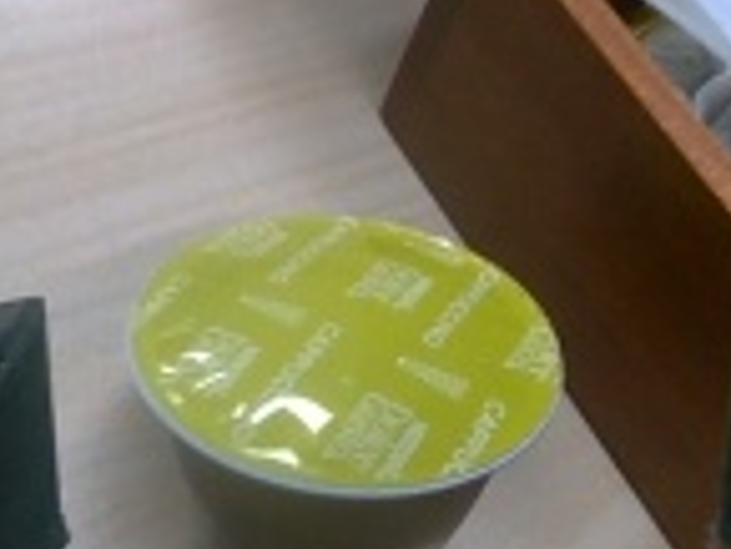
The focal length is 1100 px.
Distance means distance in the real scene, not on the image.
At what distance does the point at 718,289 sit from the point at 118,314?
0.283 ft

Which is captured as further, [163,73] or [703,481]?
[163,73]

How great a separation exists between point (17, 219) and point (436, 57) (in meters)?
0.073

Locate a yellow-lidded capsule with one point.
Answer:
(345, 380)

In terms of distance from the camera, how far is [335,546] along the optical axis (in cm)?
12.3

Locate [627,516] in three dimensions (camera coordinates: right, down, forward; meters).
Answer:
(0.041, 0.038, 0.173)

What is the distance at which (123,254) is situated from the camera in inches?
6.77

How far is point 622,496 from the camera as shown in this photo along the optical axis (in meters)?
0.175

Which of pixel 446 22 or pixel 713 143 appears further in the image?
pixel 446 22

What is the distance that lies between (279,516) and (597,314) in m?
0.079

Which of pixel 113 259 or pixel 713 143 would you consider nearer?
pixel 713 143

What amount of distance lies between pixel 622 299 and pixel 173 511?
7.2cm

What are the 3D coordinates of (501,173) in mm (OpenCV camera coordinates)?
(21, -16, 178)

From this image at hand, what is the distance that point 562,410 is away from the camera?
180 mm

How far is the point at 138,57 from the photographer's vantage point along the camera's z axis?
19.4 centimetres

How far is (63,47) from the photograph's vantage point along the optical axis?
7.49 inches

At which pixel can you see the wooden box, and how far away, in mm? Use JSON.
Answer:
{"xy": [531, 128], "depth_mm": 168}

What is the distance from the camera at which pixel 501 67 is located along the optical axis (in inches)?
6.68

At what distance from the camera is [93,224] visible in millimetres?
173
